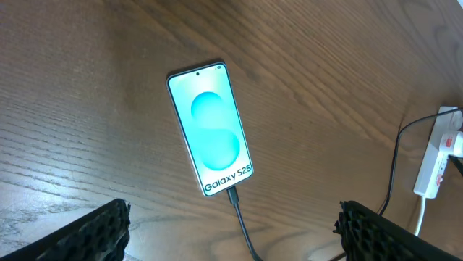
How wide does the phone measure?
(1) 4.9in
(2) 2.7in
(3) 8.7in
2
